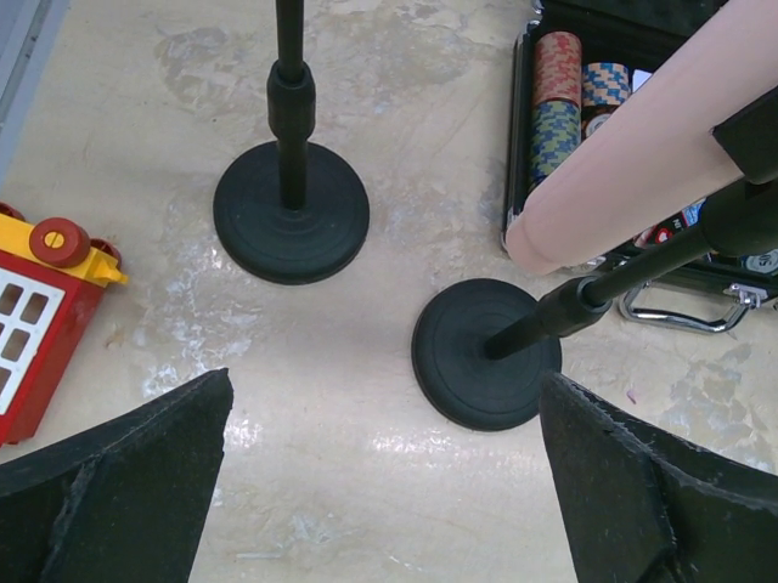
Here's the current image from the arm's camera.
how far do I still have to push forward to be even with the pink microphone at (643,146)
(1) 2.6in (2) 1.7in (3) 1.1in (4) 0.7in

3

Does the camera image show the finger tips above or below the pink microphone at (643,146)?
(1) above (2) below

2

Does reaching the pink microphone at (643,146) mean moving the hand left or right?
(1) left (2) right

2

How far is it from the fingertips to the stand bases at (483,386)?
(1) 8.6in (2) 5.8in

1

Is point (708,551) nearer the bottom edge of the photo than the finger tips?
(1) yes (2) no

1

